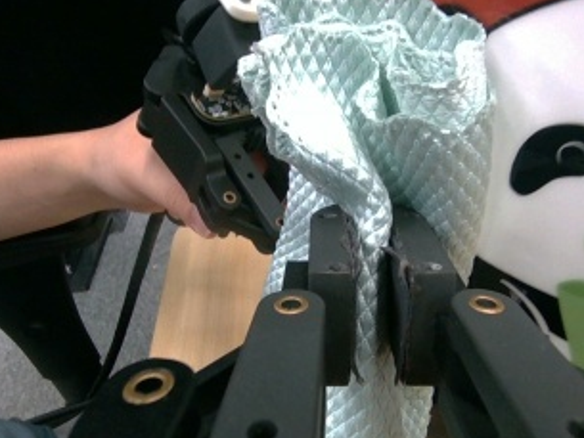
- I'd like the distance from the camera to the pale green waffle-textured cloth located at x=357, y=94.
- ~9.0 cm.
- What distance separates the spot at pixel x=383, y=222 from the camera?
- ~8.8 cm.
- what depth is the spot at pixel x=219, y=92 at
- ~18.8 cm.
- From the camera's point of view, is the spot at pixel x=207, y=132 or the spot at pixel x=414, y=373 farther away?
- The spot at pixel x=207, y=132.
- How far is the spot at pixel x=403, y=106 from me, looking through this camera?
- ~9.0 cm.
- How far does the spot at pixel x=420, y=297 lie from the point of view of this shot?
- ~7.2 cm.
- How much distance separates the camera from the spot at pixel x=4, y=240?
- ~32.2 cm.
